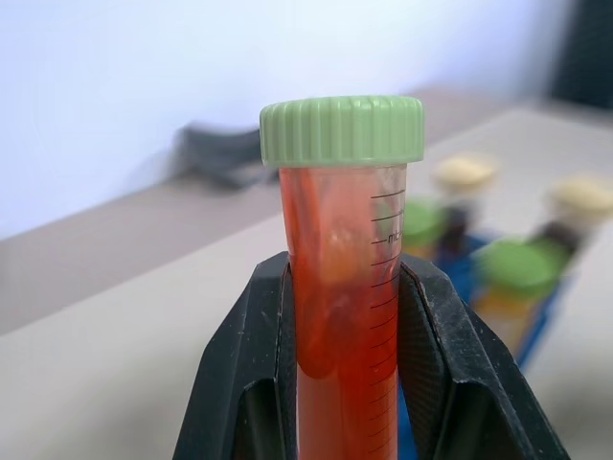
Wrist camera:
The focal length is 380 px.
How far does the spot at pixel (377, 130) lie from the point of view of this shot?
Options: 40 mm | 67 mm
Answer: 67 mm
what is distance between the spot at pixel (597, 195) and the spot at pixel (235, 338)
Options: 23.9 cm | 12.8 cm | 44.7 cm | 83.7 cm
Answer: 23.9 cm
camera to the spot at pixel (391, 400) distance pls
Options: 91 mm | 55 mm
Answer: 91 mm
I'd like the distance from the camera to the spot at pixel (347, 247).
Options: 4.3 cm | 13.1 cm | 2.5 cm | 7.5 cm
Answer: 7.5 cm
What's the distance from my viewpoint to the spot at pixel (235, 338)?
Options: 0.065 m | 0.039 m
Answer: 0.065 m
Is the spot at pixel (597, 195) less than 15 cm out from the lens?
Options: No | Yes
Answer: No
